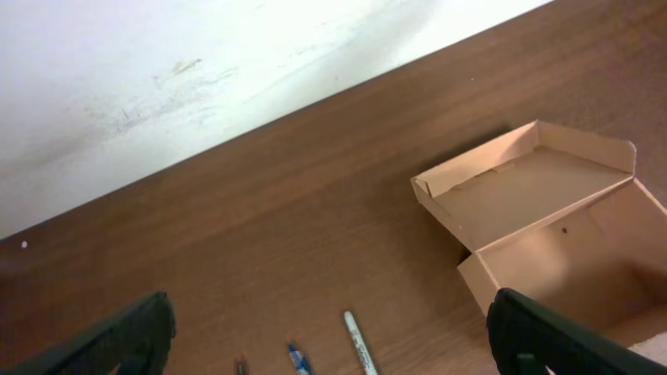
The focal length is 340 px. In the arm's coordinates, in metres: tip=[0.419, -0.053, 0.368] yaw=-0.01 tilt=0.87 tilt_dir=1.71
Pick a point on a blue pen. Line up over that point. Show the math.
Blue pen: pixel (295, 355)
Where the gripper would land: (380, 325)
Offset right in the picture ≈ -0.111 m
Offset up in the picture ≈ -0.037 m
Picture right, in the arm's axes = (cos(yaw), sin(yaw)) = (cos(-0.01), sin(-0.01)) = (1.000, -0.010)
Picture up, in the arm's axes = (-sin(yaw), cos(yaw)) = (0.010, 1.000)
Move = offset right × picture right + offset up × picture up = -0.111 × (1.000, -0.010) + (-0.037) × (0.010, 1.000) = (-0.111, -0.036) m
New position = tip + move = (0.419, -0.053) + (-0.111, -0.036) = (0.308, -0.089) m
Distance to move = √((-0.111)² + (-0.036)²) = 0.117 m
Lined up already (within 0.02 m)? 0.117 ≥ 0.02, so no
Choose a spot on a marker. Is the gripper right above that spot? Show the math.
Marker: pixel (362, 350)
Where the gripper would land: (380, 325)
Offset right in the picture ≈ -0.024 m
Offset up in the picture ≈ -0.029 m
Picture right, in the arm's axes = (cos(yaw), sin(yaw)) = (cos(-0.01), sin(-0.01)) = (1.000, -0.010)
Picture up, in the arm's axes = (-sin(yaw), cos(yaw)) = (0.010, 1.000)
Move = offset right × picture right + offset up × picture up = -0.024 × (1.000, -0.010) + (-0.029) × (0.010, 1.000) = (-0.024, -0.029) m
New position = tip + move = (0.419, -0.053) + (-0.024, -0.029) = (0.395, -0.082) m
Distance to move = √((-0.024)² + (-0.029)²) = 0.038 m
Lined up (within 0.02 m)? 0.038 ≥ 0.02, so no
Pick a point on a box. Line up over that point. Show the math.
Box: pixel (540, 199)
Where the gripper would land: (380, 325)
Offset right in the picture ≈ 0.189 m
Offset up in the picture ≈ 0.133 m
Picture right, in the arm's axes = (cos(yaw), sin(yaw)) = (cos(-0.01), sin(-0.01)) = (1.000, -0.010)
Picture up, in the arm's axes = (-sin(yaw), cos(yaw)) = (0.010, 1.000)
Move = offset right × picture right + offset up × picture up = 0.189 × (1.000, -0.010) + 0.133 × (0.010, 1.000) = (0.190, 0.131) m
New position = tip + move = (0.419, -0.053) + (0.190, 0.131) = (0.609, 0.078) m
Distance to move = √(0.190² + 0.131²) = 0.231 m
Lined up already (within 0.02 m)? 0.231 ≥ 0.02, so no
